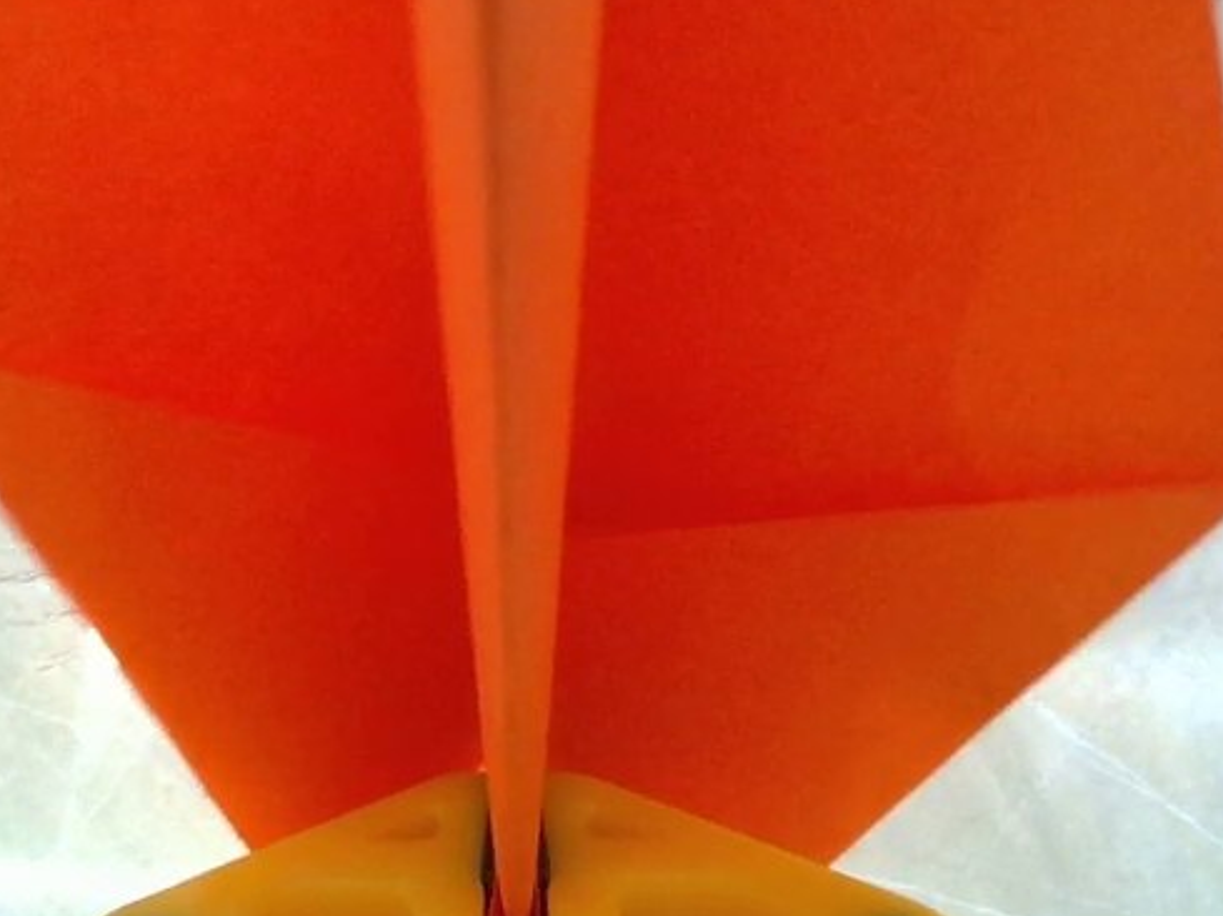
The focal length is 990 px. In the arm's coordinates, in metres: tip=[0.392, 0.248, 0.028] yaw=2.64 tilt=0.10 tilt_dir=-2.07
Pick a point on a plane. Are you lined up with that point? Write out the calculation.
Plane: pixel (213, 223)
Spot straight below the gripper: (513, 753)
Gap right in the image: about -0.025 m
Gap up in the image: about 0.055 m
Image right, in the arm's axes = (cos(yaw), sin(yaw)) = (cos(2.64), sin(2.64)) = (-0.877, 0.481)
Image up, in the arm's axes = (-sin(yaw), cos(yaw)) = (-0.481, -0.877)
Move = gap right * image right + gap up * image up = -0.025 * (-0.877, 0.481) + 0.055 * (-0.481, -0.877) = (-0.005, -0.060) m
New position = tip + move = (0.392, 0.248) + (-0.005, -0.060) = (0.387, 0.188) m
Distance to move = sqrt((-0.005)^2 + (-0.060)^2) = 0.060 m
Lined up (within 0.02 m)? 0.060 >= 0.02, so no
